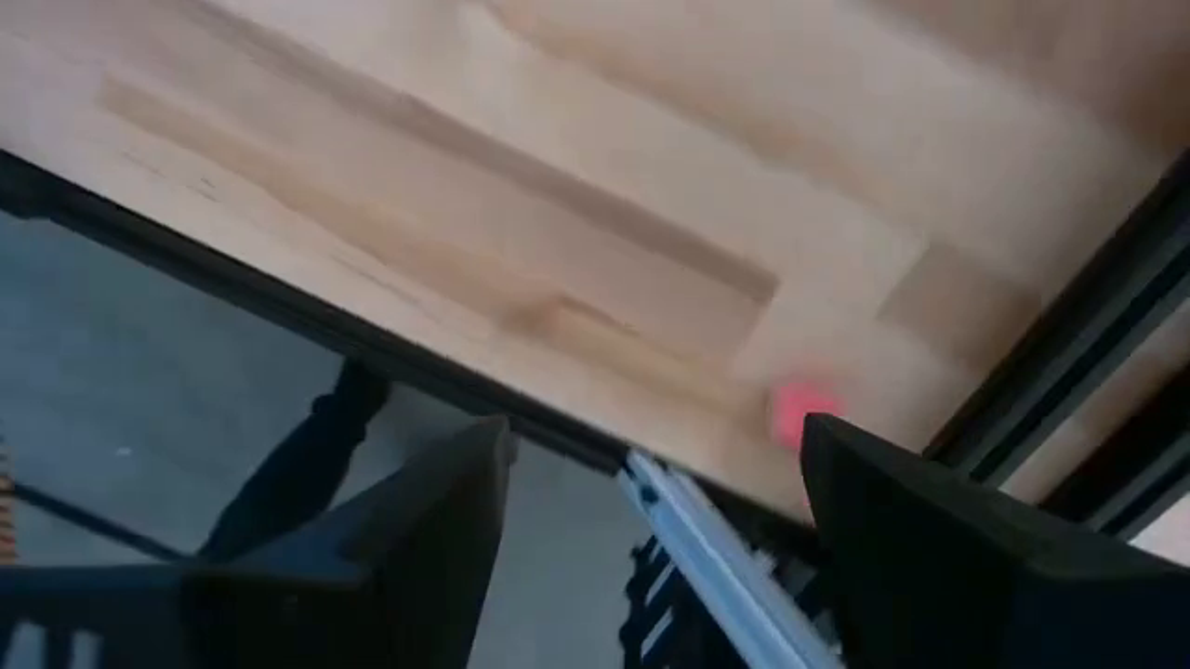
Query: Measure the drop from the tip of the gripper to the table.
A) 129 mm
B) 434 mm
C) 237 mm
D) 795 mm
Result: A) 129 mm
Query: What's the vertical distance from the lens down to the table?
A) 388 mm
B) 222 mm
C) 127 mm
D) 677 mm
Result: B) 222 mm
